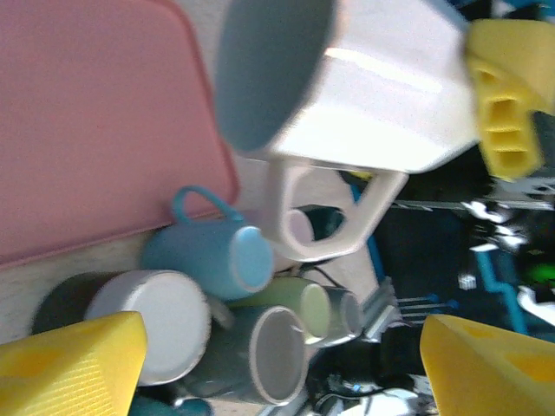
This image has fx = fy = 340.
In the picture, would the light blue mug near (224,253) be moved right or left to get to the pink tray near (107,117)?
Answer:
Left
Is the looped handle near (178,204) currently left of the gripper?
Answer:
Yes
